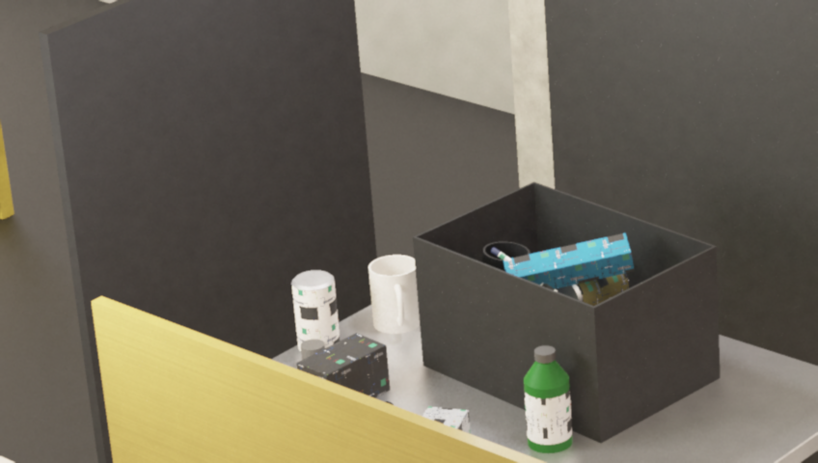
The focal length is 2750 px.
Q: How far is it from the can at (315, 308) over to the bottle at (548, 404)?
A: approx. 0.49 m
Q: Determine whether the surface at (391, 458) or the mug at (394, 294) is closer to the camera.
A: the surface at (391, 458)
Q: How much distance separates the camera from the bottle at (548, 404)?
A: approx. 3.94 m
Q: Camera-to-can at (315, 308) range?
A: approx. 4.26 m
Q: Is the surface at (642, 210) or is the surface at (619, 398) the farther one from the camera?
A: the surface at (642, 210)
